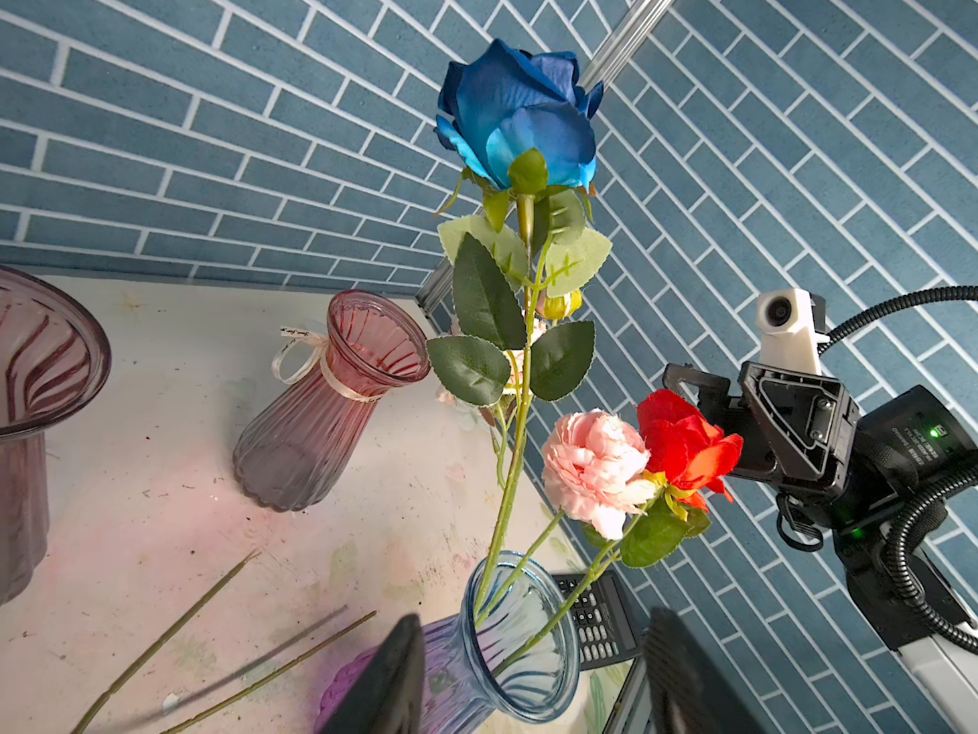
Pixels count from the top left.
Question: If the two vertical halves of the frame changed places, would the vase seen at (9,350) be found to the left of the centre line?
Answer: no

Question: If this image were mirrored left-to-right, would the vase then be to the left or right of the pink bloom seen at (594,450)?
Answer: right

